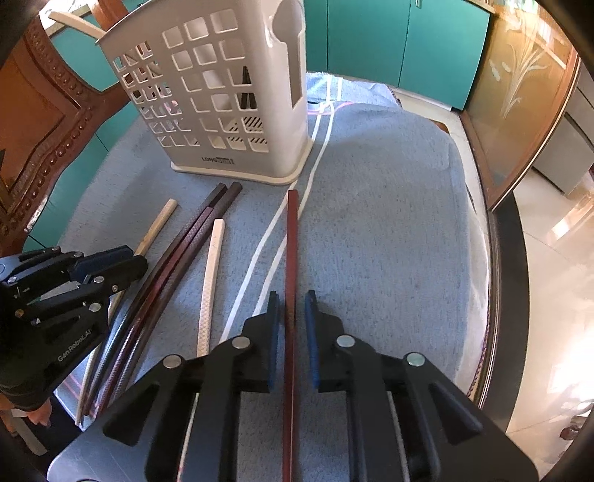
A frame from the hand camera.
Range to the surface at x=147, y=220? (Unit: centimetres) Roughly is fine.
Approximately 17 centimetres.
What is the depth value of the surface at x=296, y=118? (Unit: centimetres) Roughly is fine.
The surface at x=296, y=118 sits about 14 centimetres away.
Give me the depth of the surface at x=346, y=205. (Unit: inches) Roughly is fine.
Looks like 6 inches.
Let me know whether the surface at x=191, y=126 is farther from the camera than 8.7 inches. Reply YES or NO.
NO
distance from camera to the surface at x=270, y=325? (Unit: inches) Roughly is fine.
Somewhere near 4 inches.
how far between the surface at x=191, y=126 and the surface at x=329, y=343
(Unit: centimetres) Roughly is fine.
Somewhere around 16 centimetres.
